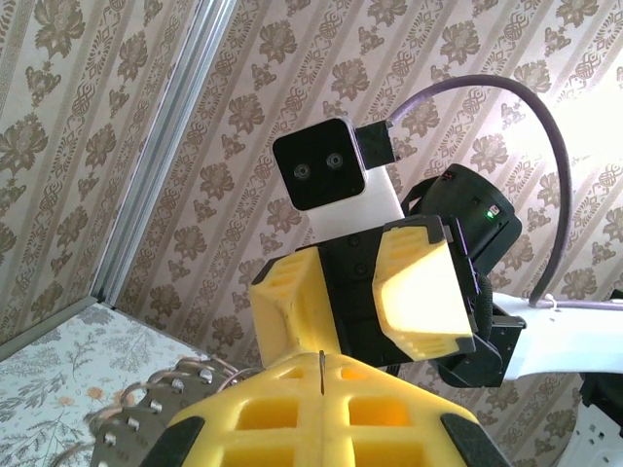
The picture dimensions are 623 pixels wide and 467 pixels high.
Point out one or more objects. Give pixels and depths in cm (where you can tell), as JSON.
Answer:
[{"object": "wallpaper", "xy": [584, 88], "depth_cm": 64.8}, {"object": "cable", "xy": [496, 80]}]

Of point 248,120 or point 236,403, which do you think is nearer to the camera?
point 236,403

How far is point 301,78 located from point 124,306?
577mm

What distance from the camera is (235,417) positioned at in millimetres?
65

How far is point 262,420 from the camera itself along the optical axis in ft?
0.237

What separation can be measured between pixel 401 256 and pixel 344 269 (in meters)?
0.067

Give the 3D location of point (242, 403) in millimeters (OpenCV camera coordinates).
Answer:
(-13, 31, 69)

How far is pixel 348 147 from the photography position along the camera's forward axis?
193 mm

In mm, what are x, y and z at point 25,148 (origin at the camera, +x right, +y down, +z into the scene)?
(-324, -96, 420)

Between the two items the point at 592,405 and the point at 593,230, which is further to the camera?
the point at 593,230

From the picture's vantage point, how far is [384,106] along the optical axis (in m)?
0.672

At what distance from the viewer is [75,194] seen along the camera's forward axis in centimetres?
54.8

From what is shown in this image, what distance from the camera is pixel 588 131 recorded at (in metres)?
0.662

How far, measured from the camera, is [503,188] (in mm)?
691

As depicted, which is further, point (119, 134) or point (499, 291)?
point (499, 291)

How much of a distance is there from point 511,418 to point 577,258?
0.360 meters

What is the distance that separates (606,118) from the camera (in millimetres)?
656

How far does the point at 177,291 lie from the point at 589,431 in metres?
0.685
